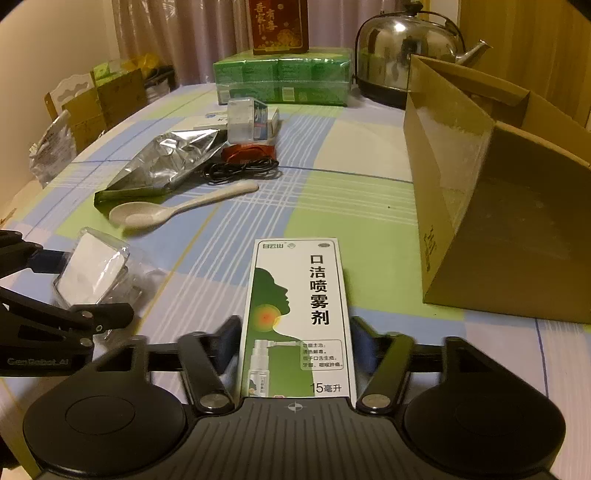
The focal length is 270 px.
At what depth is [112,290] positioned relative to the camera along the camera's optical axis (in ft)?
0.52

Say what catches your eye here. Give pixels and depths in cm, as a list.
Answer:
- green-and-white spray box [299,317]: 12.6 cm

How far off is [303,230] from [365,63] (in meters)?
0.46

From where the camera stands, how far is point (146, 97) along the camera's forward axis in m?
1.14

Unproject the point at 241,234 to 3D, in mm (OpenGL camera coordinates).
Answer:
(-45, 18, -231)

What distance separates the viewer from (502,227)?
0.12 m

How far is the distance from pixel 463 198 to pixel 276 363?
0.12 metres

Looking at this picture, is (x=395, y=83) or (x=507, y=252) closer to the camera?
(x=507, y=252)

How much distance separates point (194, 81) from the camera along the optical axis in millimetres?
1345

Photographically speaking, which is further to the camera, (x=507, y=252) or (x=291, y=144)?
(x=291, y=144)

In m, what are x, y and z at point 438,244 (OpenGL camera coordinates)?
(0.092, 0.007, -0.159)

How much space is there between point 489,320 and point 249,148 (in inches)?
11.48

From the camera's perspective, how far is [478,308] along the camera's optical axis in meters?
0.16

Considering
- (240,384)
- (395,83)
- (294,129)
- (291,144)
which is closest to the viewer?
(240,384)

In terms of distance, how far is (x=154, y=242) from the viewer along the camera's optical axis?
22.8 centimetres

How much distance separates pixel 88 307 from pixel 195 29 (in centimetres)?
169.4

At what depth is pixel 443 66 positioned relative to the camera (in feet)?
0.93

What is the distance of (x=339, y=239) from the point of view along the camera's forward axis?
8.78 inches
